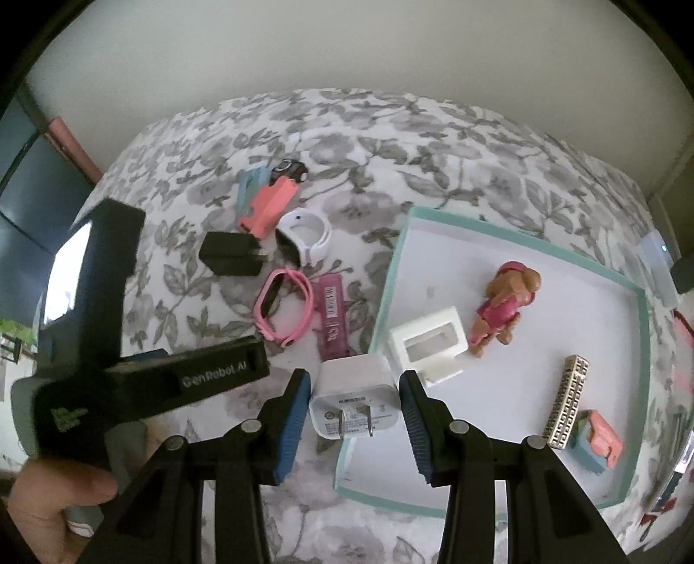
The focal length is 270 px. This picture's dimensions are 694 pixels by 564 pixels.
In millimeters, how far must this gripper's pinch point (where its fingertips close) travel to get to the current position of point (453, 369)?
76

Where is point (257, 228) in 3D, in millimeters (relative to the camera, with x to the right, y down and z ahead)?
(-91, -75, 241)

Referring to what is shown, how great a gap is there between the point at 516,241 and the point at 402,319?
0.13m

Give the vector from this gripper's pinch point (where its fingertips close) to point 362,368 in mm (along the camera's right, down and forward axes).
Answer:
(4, -8, -11)

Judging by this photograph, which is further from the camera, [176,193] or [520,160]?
[176,193]

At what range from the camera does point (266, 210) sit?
235mm

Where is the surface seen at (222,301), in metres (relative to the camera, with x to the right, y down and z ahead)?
(-0.125, -0.004, 0.239)

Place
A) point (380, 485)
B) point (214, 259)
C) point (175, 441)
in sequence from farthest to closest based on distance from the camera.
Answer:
1. point (214, 259)
2. point (380, 485)
3. point (175, 441)

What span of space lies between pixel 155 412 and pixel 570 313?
12.14 inches

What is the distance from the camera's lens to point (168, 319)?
240mm

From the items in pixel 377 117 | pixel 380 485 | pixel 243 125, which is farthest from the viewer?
pixel 243 125

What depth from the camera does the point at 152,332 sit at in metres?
0.24

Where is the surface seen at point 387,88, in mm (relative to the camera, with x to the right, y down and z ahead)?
(62, -378, 350)

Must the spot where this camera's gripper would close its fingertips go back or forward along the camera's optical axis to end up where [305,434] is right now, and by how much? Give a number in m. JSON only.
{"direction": "forward", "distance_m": 0.062}

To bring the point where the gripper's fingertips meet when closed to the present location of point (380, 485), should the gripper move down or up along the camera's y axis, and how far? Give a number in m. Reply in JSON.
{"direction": "down", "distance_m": 0.099}

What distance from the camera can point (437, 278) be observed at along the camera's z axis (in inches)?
8.62

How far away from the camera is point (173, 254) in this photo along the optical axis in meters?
0.27

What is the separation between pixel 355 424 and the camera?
112 millimetres

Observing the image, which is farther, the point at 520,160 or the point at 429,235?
the point at 520,160

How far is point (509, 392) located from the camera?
0.18 m

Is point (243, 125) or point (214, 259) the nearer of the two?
point (214, 259)

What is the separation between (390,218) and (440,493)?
0.811ft

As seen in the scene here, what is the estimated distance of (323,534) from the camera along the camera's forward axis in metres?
0.16

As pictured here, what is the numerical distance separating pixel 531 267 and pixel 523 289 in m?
0.06

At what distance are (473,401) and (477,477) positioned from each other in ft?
0.48

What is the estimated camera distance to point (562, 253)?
7.44 inches

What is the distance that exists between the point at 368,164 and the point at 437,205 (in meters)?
0.09
